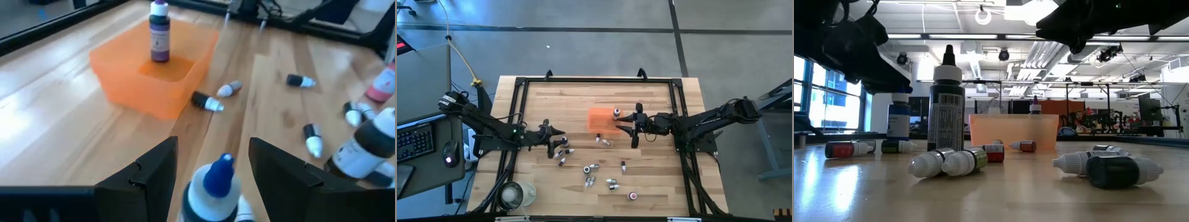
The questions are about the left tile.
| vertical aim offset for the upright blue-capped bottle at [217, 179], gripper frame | 0.7 cm down |
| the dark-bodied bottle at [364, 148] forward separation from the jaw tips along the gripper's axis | 7.1 cm |
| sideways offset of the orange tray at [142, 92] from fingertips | 8.0 cm left |
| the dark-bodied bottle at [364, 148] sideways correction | 14.9 cm right |
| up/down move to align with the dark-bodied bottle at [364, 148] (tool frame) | 4.1 cm down |
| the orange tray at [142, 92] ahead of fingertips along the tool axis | 14.1 cm |
